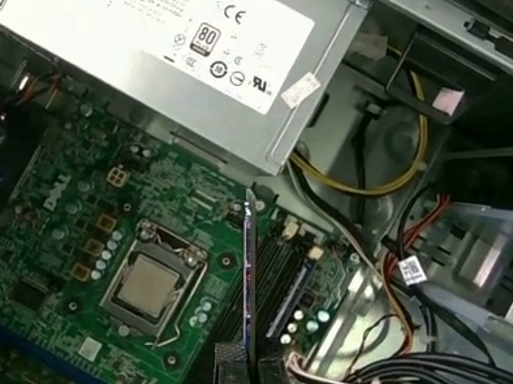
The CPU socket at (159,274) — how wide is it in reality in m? Around 0.048 metres.
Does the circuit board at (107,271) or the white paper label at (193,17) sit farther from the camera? The circuit board.
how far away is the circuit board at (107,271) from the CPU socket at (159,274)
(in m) Around 0.035 metres.
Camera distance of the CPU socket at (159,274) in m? Around 0.337 metres.
